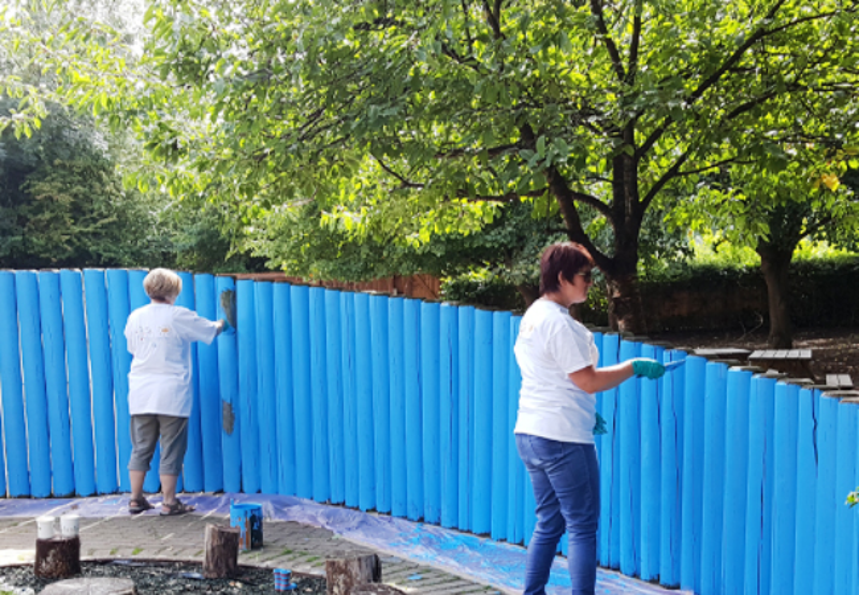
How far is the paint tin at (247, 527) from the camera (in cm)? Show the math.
Edges: (246, 502), (246, 550)
Real size ≈ 26.5 cm
Size in pixels = 550 - 502 = 48 px
Focal length ≈ 810 px
Depth = focal length · real size / size in pixels = 810 · 26.5 / 48 = 447.2 cm
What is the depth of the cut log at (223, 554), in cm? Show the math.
Edges: (222, 525), (219, 578)
Real size ≈ 26.3 cm
Size in pixels = √((222 - 219)² + (578 - 525)²) = 53 px
Depth = focal length · real size / size in pixels = 810 · 26.3 / 53 = 401.9 cm
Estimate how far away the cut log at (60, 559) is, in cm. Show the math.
Edges: (34, 557), (79, 557)
Real size ≈ 22.6 cm
Size in pixels = 79 - 34 = 45 px
Depth = focal length · real size / size in pixels = 810 · 22.6 / 45 = 406.8 cm
